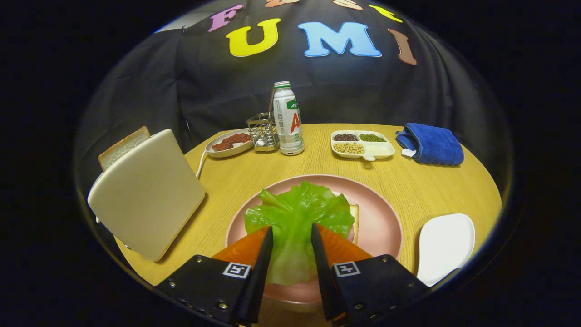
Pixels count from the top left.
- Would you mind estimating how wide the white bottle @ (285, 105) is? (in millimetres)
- 58 millimetres
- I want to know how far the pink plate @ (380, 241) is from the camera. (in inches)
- 5.3 inches
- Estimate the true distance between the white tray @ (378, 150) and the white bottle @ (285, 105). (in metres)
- 0.250 metres
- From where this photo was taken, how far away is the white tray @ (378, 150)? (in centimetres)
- 31.9 centimetres
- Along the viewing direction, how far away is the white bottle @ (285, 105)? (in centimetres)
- 29.7 centimetres
